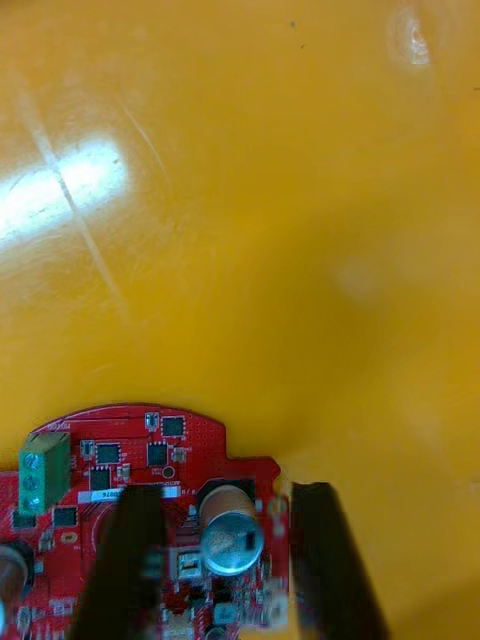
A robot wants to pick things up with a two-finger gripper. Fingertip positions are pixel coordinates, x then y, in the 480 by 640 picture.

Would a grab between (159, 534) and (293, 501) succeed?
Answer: Yes

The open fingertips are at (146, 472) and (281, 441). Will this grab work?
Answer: No

